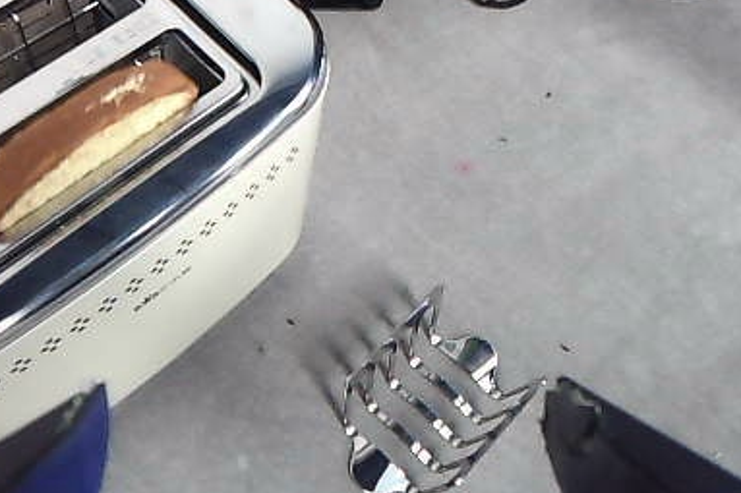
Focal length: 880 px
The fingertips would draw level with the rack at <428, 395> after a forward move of 32.9 centimeters.
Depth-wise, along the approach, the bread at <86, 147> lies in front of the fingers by 20.9 centimeters.
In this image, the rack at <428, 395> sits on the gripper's right.
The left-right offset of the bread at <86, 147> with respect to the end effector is 9.2 centimeters to the left.
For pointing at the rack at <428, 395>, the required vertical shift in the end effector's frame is down.
